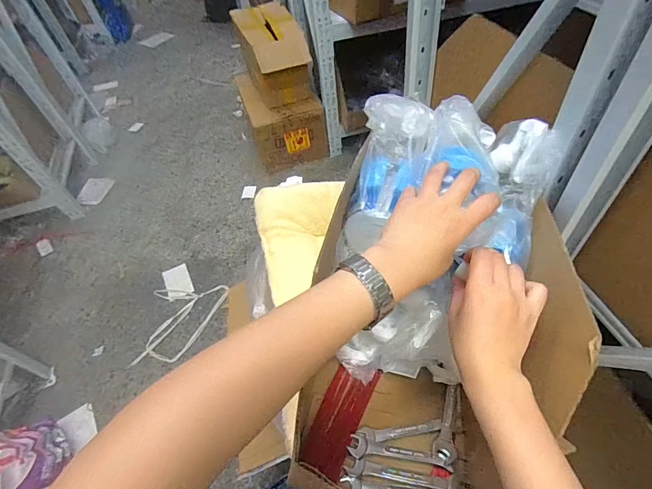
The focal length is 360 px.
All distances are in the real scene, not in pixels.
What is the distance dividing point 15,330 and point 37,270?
0.688 ft

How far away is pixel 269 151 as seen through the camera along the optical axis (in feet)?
4.693

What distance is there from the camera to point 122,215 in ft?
4.605

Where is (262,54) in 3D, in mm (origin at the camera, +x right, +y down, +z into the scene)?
(-206, -634, 1241)

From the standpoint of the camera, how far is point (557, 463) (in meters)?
0.237

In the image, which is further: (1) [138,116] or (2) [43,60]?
(1) [138,116]

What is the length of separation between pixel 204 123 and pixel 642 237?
1.823 m

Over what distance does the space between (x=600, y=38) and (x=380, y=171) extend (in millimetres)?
227

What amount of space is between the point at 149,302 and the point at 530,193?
1.083 metres

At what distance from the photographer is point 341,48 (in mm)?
1411

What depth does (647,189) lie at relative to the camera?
1.153 ft

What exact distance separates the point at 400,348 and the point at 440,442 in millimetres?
123

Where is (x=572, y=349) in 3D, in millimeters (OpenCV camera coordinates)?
(213, 90, 290)

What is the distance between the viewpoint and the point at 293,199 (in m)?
0.619

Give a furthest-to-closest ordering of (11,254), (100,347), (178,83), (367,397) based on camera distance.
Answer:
(178,83) → (11,254) → (100,347) → (367,397)

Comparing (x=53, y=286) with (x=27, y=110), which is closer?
(x=53, y=286)

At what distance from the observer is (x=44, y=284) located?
3.933ft

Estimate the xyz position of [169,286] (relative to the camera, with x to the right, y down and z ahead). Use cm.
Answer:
(-48.7, 13.5, 115.8)

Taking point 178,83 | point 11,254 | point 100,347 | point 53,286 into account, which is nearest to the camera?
point 100,347

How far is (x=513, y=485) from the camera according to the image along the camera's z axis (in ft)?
0.795

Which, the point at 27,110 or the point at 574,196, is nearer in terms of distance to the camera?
the point at 574,196

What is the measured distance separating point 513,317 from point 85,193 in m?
1.662

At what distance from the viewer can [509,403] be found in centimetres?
26.9
